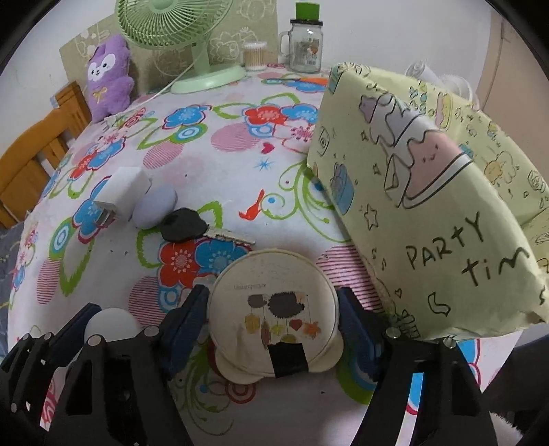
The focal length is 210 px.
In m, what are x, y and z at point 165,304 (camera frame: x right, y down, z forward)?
(-0.069, 0.044, 0.118)

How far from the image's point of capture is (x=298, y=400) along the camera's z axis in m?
0.087

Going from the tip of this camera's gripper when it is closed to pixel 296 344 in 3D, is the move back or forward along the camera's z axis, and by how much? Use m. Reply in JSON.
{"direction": "back", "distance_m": 0.032}

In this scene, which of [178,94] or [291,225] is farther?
[178,94]

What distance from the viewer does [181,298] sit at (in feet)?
0.393

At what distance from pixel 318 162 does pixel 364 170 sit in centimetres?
5.5

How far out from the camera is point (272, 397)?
89 millimetres

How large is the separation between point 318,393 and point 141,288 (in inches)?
5.11

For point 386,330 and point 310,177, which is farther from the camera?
point 310,177

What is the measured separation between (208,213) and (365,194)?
0.366ft

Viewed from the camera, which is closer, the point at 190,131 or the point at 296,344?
the point at 296,344

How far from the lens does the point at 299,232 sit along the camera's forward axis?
14.4 cm

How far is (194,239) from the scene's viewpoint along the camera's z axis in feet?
0.468

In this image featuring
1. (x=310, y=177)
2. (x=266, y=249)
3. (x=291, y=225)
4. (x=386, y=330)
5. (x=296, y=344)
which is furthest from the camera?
(x=310, y=177)

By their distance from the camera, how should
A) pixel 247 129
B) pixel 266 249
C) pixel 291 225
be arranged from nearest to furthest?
pixel 266 249 < pixel 291 225 < pixel 247 129

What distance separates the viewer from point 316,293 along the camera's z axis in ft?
0.365

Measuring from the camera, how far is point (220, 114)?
246 millimetres

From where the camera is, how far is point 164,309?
0.379 ft

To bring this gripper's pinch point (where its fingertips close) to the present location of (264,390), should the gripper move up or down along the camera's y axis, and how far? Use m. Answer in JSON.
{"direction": "down", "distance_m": 0.047}

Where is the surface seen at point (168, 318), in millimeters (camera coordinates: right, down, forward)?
(-46, 37, 80)

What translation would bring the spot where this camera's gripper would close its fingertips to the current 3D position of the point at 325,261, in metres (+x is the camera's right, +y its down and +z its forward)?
(0.032, -0.020, 0.002)

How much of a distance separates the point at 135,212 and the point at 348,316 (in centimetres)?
17.4

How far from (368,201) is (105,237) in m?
0.205

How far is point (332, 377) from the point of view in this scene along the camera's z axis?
0.307 feet

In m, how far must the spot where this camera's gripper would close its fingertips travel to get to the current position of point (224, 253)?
0.041

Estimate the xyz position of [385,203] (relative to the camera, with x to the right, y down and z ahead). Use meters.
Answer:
(0.052, -0.014, 0.086)

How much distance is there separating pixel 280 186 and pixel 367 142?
0.298ft
